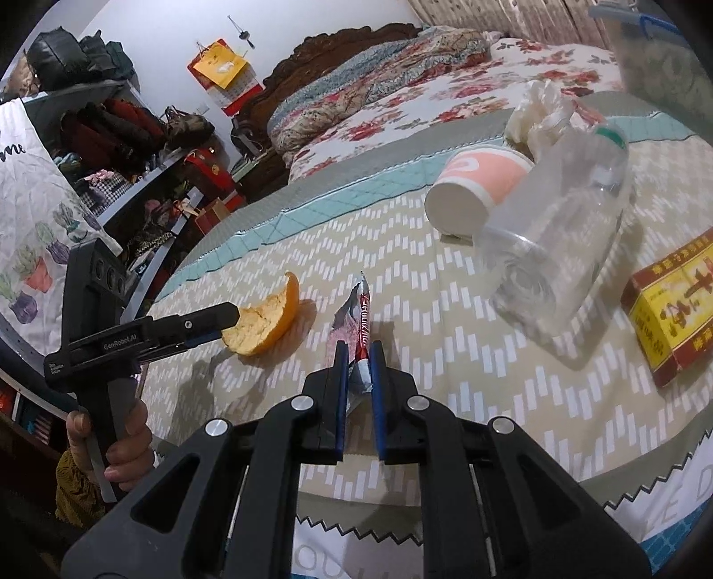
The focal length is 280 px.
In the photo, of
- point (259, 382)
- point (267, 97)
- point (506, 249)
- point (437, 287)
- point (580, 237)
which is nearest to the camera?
point (580, 237)

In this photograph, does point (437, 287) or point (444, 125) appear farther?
point (444, 125)

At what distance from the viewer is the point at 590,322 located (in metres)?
0.110

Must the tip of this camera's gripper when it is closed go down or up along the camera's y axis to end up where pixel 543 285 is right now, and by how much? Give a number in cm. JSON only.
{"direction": "up", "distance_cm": 3.7}

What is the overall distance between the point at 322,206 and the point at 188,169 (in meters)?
1.911

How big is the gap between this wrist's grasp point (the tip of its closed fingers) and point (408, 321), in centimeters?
5.8

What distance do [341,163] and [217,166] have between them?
1.890 meters

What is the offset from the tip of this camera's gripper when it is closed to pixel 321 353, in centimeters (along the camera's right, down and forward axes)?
(-2.6, 1.2, 6.3)

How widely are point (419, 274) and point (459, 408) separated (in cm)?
10.2

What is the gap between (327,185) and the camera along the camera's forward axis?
416 millimetres

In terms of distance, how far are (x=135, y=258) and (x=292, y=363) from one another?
1.406 metres

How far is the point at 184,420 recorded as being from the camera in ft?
0.701

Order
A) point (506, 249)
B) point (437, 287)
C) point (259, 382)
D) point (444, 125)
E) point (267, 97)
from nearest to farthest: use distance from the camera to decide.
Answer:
point (506, 249) → point (437, 287) → point (259, 382) → point (444, 125) → point (267, 97)

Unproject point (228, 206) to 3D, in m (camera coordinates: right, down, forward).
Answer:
(-0.920, -0.575, 1.773)

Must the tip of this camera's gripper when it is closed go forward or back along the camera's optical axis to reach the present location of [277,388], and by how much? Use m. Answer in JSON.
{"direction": "forward", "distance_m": 0.061}

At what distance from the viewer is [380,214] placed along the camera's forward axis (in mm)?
274

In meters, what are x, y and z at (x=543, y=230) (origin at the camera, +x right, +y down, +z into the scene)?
(0.078, -0.023, 0.094)

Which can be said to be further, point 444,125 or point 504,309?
point 444,125

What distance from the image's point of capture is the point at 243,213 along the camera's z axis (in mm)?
589

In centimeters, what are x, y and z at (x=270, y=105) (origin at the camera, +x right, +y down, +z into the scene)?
(-68.3, -143.8, 176.6)

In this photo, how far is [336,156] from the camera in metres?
0.788

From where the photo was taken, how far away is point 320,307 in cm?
22.5

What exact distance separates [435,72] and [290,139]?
32.52 inches

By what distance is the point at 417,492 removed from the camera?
0.343 feet

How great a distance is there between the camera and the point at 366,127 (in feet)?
2.889

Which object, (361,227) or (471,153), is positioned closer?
(471,153)
